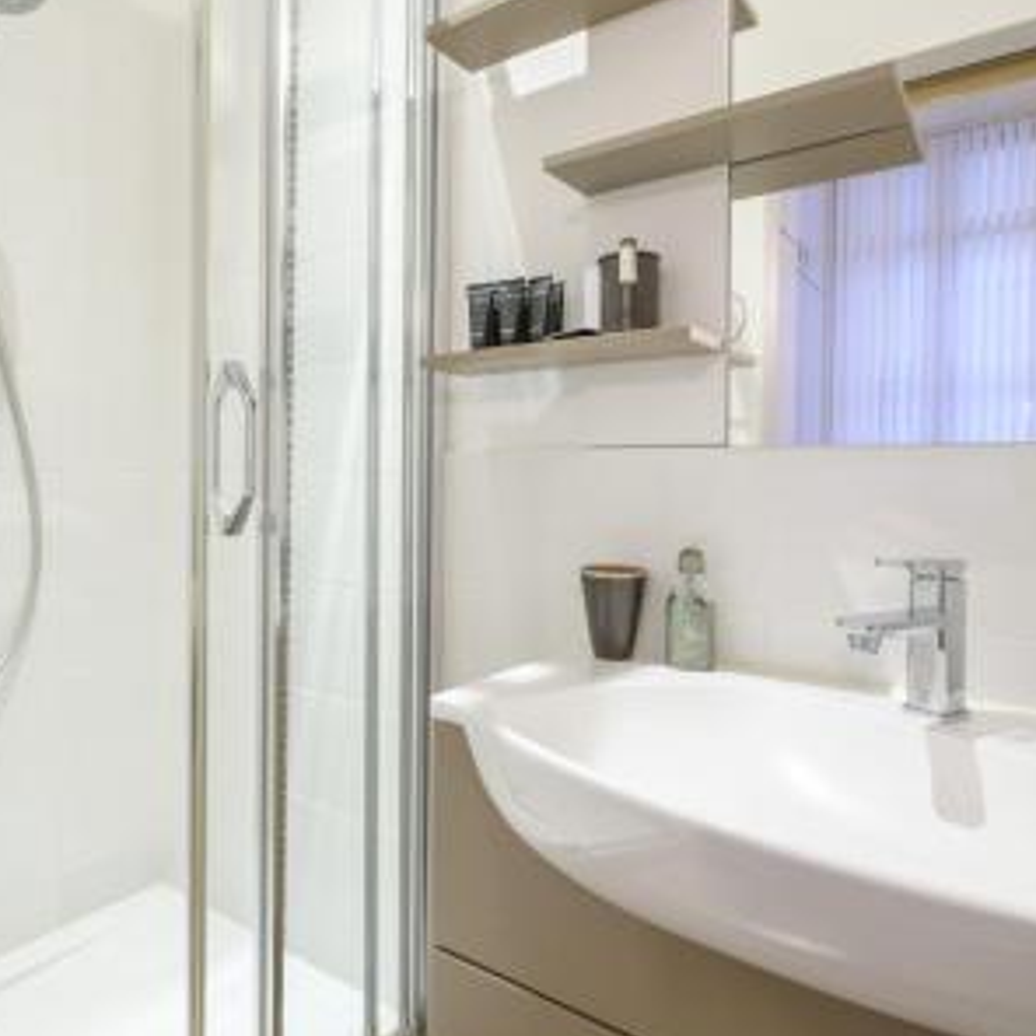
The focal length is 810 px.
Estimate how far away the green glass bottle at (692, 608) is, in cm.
106.8
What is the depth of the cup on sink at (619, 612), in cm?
113.5
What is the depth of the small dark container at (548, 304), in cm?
125.3
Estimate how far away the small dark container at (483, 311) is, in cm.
129.8
